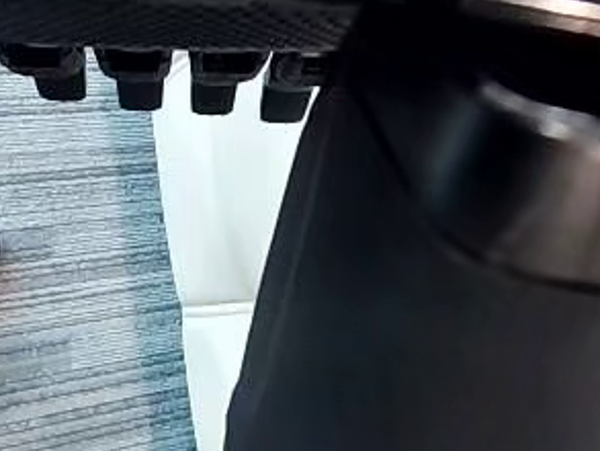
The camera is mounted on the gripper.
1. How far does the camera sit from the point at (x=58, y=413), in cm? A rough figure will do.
56 centimetres.
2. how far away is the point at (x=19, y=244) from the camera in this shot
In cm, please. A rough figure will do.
55 centimetres.
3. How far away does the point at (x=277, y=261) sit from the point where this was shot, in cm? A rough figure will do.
7 centimetres.
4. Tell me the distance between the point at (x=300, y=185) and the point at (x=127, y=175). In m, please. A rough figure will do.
0.57 metres.
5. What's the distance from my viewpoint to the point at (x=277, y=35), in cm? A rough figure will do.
8 centimetres.
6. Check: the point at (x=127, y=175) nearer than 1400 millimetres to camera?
Yes.
